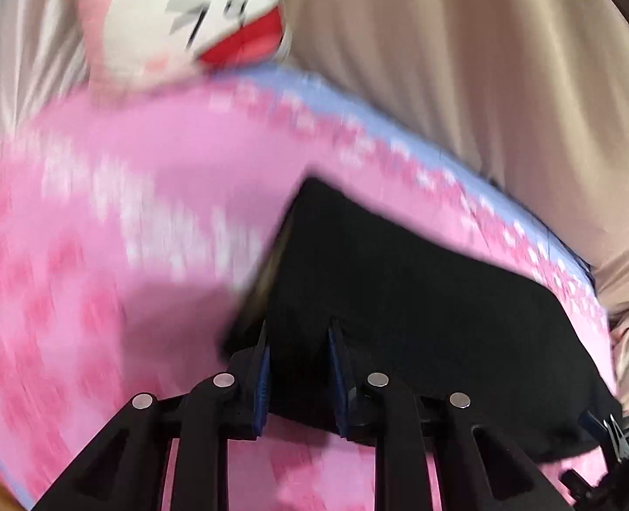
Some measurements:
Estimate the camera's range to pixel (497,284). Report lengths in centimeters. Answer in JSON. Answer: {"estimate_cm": 26.0}
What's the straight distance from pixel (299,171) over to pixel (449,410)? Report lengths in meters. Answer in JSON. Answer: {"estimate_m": 0.260}
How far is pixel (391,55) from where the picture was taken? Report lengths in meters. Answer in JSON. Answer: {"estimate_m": 0.355}
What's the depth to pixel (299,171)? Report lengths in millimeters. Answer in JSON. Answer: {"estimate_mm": 278}
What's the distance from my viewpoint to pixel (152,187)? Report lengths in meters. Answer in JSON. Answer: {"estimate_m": 0.203}
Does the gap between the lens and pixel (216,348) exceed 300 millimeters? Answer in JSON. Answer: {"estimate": false}
